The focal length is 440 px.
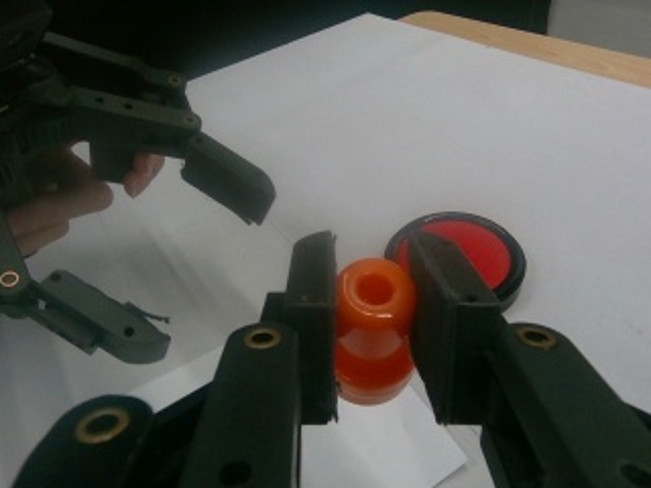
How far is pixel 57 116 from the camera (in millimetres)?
161

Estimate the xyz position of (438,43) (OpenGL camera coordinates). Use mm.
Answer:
(117, 208, -455)

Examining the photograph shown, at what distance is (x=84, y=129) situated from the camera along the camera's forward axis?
6.70 inches

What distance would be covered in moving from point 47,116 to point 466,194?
222 millimetres

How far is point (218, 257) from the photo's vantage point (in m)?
0.269

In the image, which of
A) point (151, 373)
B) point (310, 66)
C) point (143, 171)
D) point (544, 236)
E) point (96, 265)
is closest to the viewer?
point (143, 171)

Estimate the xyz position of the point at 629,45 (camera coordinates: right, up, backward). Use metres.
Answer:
(0.928, 0.606, -1.323)

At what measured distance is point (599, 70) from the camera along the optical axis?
400mm

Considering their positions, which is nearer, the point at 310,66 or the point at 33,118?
the point at 33,118

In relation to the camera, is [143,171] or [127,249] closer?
[143,171]

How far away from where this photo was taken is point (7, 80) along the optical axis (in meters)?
0.149

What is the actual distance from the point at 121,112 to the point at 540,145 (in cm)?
26.2

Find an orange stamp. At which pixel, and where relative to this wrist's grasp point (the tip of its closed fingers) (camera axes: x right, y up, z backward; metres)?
(373,326), offset (-0.001, -0.010, 0.025)

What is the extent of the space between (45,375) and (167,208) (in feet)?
0.435

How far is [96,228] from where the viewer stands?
31.2cm

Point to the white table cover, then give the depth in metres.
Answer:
(562, 153), 0.291 metres

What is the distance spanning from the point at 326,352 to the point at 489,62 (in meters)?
0.413

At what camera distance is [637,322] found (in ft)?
0.635

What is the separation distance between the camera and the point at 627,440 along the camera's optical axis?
1.90 inches
